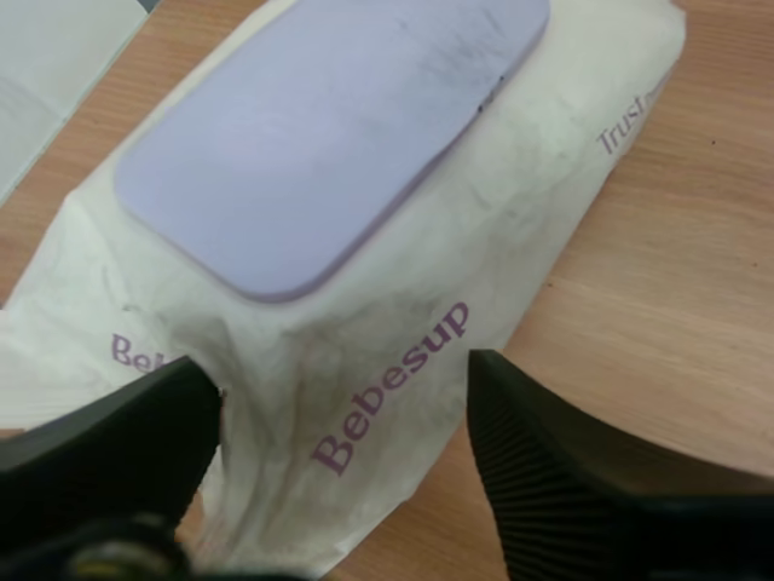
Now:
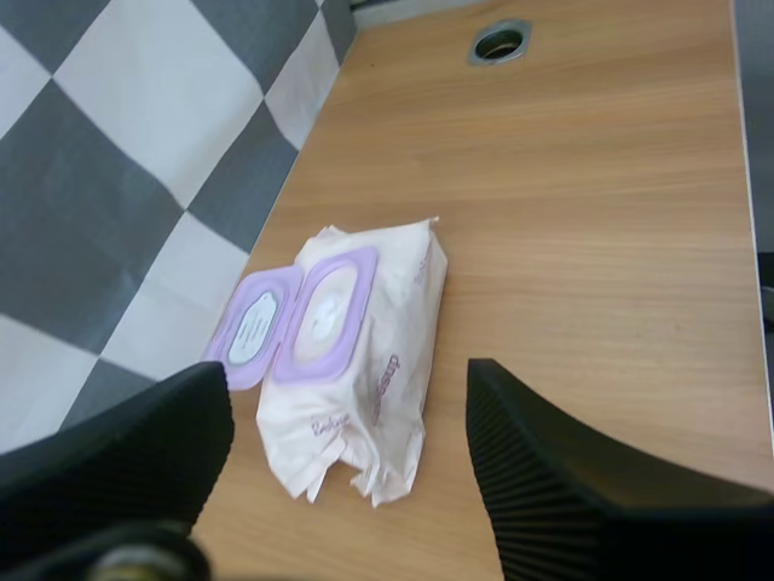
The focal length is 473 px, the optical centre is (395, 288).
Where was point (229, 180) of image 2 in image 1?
out of view
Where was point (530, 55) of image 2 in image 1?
out of view
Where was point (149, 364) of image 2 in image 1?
out of view
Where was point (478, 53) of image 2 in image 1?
out of view
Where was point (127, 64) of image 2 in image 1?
out of view
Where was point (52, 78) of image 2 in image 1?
out of view
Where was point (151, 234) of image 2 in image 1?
out of view
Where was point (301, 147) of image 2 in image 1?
out of view
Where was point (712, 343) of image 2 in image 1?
out of view
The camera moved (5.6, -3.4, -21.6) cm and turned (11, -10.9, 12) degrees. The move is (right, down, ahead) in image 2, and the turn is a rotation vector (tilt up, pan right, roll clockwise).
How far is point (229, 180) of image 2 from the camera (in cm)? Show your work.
In image 1: out of view, so can't triangulate
Estimated depth ≈ 49.4 cm
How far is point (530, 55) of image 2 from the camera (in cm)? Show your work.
In image 1: out of view, so can't triangulate
Estimated depth ≈ 51.0 cm
